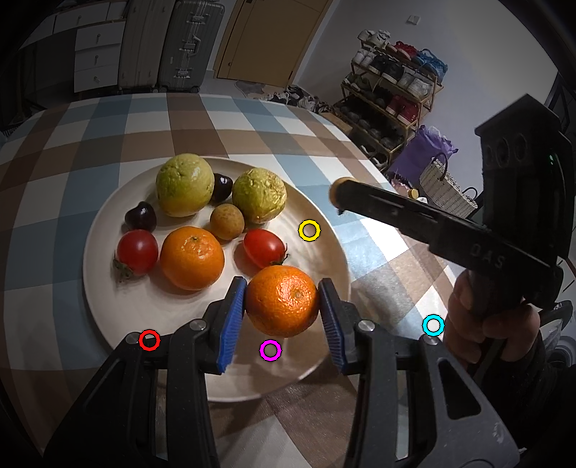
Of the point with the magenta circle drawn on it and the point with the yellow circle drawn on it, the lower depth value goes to the point with the magenta circle drawn on it.
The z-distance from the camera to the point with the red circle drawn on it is 6.8 centimeters.
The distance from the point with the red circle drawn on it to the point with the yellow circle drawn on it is 16.0 centimeters.
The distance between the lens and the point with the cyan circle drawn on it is 20.1 centimeters.
